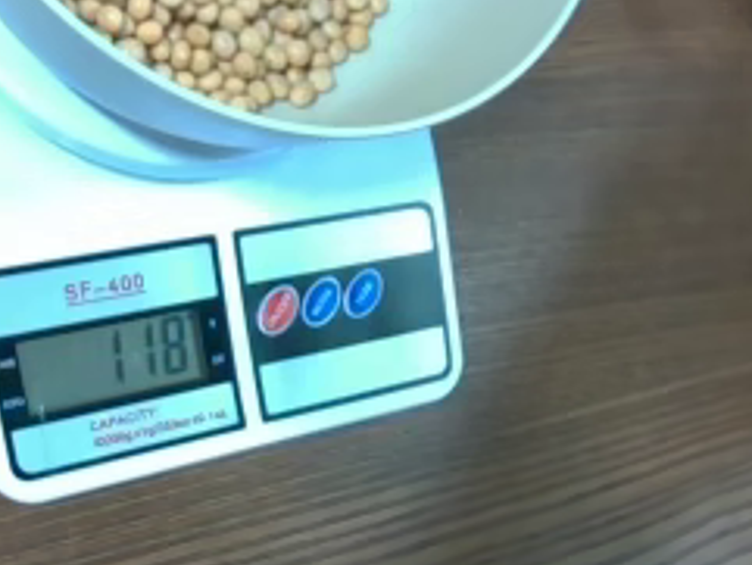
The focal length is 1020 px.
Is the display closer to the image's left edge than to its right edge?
Yes.
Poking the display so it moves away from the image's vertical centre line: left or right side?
Right.
